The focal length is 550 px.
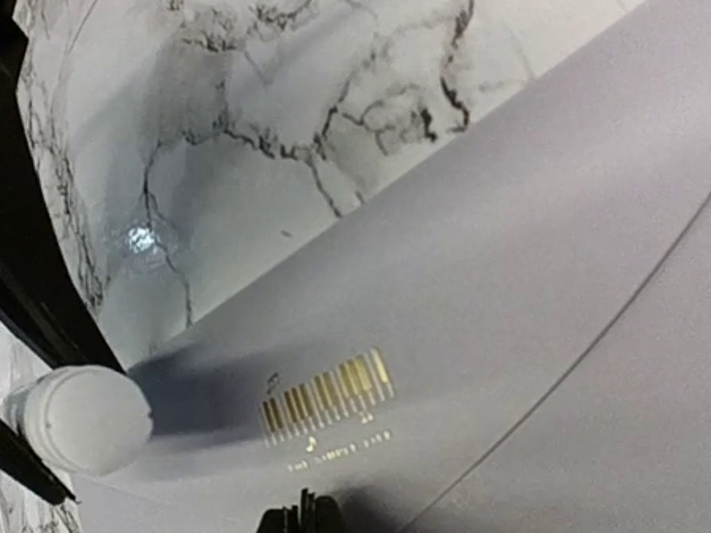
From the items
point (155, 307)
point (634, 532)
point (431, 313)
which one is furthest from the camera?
point (155, 307)

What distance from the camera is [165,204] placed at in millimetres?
137

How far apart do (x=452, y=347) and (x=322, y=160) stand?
0.046 meters

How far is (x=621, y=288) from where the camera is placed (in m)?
0.074

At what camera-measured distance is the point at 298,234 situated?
0.110m

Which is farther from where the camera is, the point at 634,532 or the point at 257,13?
the point at 257,13

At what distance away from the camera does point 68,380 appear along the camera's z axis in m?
0.072

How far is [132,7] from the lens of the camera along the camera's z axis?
0.540ft

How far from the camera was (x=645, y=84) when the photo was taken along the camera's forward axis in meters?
0.074

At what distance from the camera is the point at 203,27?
138mm

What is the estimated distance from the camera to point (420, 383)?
91 mm

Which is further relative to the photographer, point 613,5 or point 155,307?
point 155,307

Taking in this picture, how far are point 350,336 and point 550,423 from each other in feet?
0.129

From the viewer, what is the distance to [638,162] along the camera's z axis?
0.243 ft

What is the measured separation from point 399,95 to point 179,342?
7.7 cm

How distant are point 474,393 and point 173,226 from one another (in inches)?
3.45

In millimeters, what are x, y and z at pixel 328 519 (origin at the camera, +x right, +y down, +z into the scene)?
(-4, 41, 83)

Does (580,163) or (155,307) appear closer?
(580,163)

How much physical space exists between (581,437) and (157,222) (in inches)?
4.49

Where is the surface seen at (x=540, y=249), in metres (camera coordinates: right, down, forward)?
(0.029, -0.003, 0.082)

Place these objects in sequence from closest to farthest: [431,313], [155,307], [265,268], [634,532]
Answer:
[634,532] < [431,313] < [265,268] < [155,307]

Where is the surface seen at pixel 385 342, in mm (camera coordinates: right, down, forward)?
(5, 13, 96)

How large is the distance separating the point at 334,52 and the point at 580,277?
0.068 m
